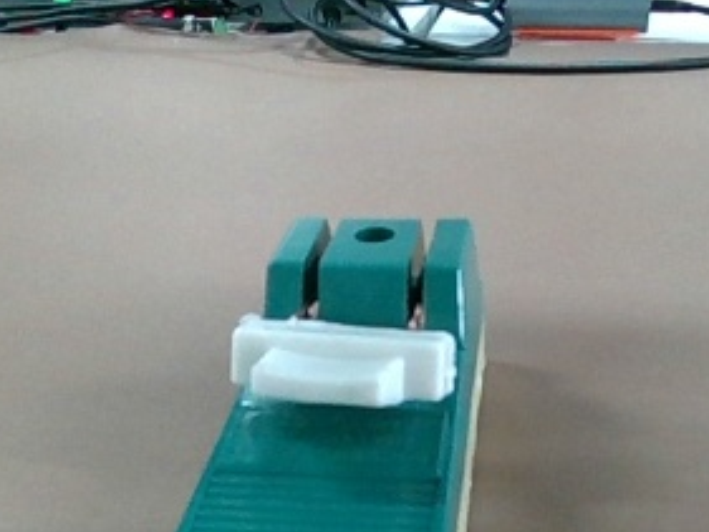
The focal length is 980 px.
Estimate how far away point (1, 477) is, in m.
0.220
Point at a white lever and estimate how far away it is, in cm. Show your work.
Pixel: (344, 364)
Edge pixels: (233, 355), (452, 374)
Apparent size = √((452 - 233)² + (374 - 355)²) = 220 px
Actual size ≈ 3.9 cm
Distance from the camera = focal length · actual size / apparent size = 980 · 3.9 / 220 = 17.4 cm
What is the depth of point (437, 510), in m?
0.160
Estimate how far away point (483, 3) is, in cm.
64.7
